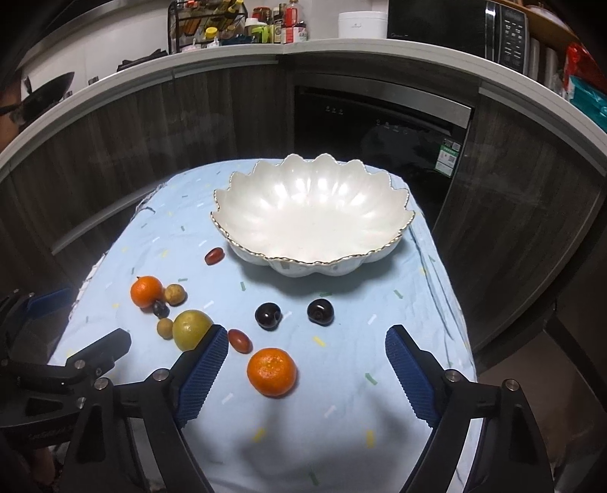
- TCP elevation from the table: 10.1 cm
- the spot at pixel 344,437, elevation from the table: 0.0 cm
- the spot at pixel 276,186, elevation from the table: 3.1 cm
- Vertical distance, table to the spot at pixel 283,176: 4.2 cm
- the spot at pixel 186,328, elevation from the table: 4.0 cm
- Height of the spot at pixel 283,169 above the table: 5.3 cm
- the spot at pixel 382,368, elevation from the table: 0.0 cm
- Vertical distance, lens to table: 21.9 cm
